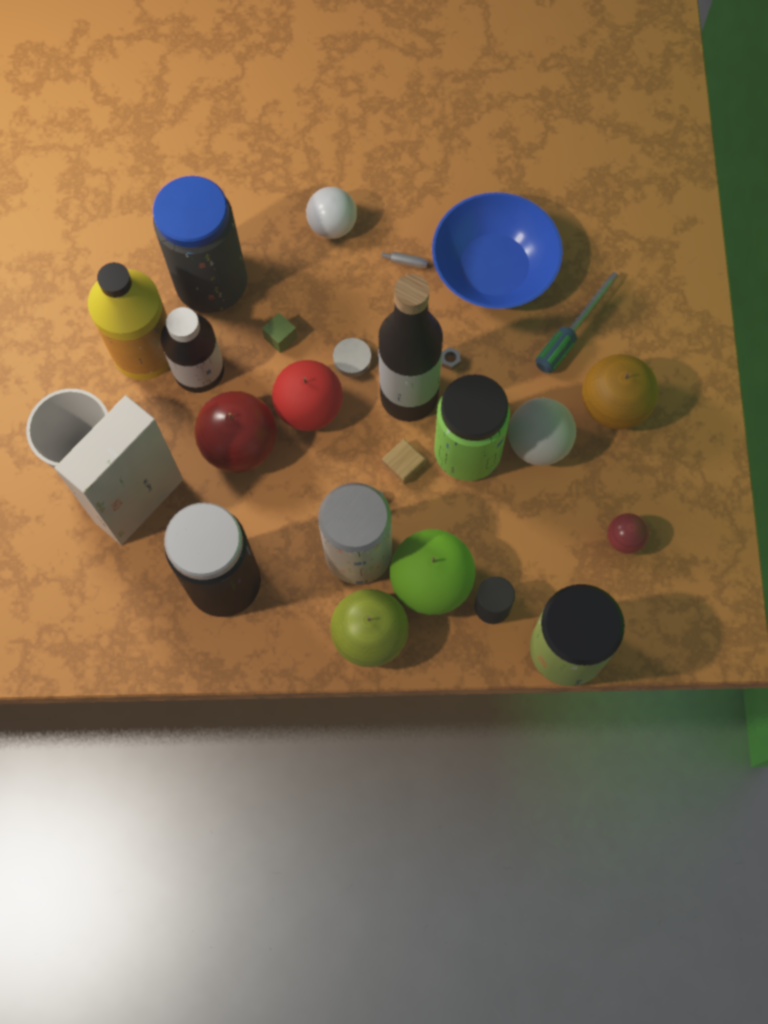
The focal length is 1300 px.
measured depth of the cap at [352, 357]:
1.34 m.
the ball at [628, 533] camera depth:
1.25 m.
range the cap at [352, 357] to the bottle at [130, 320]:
0.23 m.
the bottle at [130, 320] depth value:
1.23 m.
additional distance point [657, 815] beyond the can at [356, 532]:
0.65 m.
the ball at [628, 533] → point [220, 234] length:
0.48 m.
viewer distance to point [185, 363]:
1.27 m.
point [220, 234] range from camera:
1.24 m.
